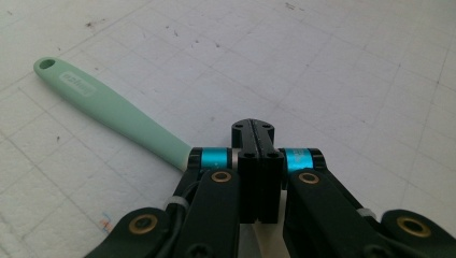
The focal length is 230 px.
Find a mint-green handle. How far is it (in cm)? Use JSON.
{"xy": [80, 88], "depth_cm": 12.4}
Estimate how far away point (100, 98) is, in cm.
12.2
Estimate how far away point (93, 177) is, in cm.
10.4
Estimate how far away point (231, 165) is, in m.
0.078
